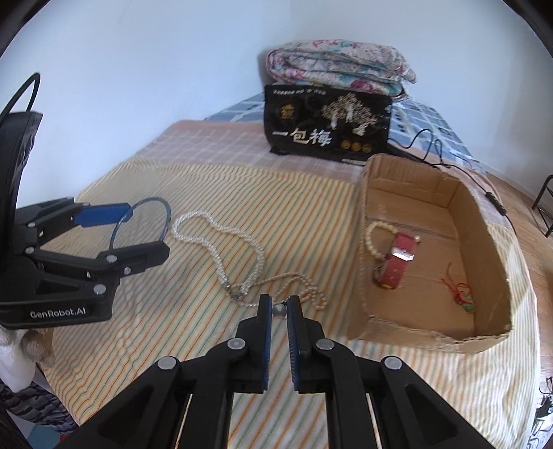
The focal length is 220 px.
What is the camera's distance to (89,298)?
7.0cm

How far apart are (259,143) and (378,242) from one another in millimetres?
355

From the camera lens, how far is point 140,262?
0.123 m

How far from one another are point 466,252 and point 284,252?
253 mm

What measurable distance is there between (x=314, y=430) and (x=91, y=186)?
639 millimetres

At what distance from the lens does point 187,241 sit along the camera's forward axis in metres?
0.277

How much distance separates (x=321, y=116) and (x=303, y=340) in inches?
15.32

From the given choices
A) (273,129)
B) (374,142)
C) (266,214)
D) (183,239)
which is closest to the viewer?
(183,239)

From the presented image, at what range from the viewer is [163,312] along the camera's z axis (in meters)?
0.208

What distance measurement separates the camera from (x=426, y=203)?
307 mm

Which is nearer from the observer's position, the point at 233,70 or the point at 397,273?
the point at 397,273

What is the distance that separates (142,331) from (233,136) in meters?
0.484

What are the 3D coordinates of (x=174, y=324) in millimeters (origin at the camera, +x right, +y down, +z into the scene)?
(-106, 103, 197)

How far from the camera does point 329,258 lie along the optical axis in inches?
9.70

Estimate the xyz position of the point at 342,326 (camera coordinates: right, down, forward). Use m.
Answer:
(0.063, 0.096, 0.189)

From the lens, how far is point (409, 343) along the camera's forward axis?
0.473 feet

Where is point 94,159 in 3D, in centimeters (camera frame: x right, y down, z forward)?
(-46.8, -18.3, 41.8)

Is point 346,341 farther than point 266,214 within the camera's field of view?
No

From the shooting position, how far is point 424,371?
142 millimetres

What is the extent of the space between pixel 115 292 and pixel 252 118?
0.695 metres

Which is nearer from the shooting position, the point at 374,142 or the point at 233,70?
the point at 374,142

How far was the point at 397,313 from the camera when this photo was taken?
7.33 inches

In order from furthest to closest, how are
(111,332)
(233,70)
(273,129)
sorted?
(233,70) > (273,129) > (111,332)
